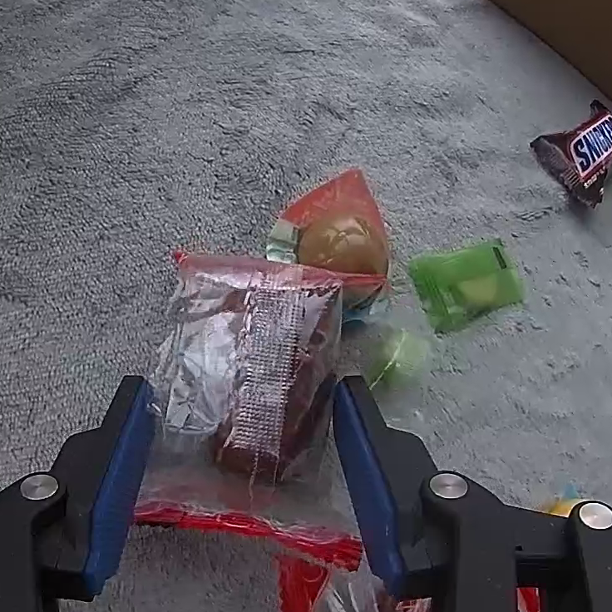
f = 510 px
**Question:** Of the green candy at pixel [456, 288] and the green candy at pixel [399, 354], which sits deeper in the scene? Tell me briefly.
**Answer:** The green candy at pixel [456, 288].

